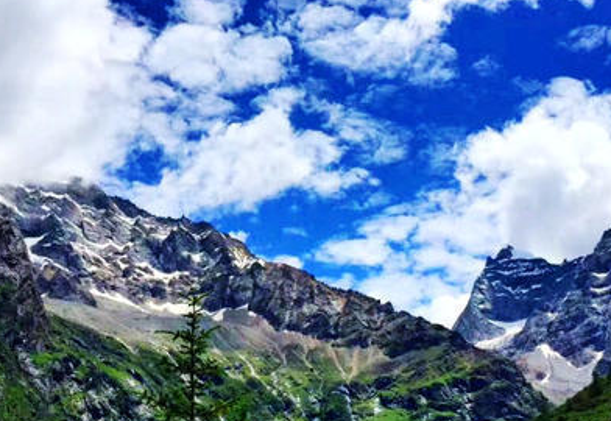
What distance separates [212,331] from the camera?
1199 inches

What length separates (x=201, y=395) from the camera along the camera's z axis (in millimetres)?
32392

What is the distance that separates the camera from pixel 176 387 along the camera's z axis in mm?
32295

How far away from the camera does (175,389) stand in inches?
1241

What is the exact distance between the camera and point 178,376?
32054mm

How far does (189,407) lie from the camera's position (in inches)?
1231

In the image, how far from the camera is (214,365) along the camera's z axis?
3146cm

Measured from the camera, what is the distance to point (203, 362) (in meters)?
31.8

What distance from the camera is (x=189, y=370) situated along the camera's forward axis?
31.8 m
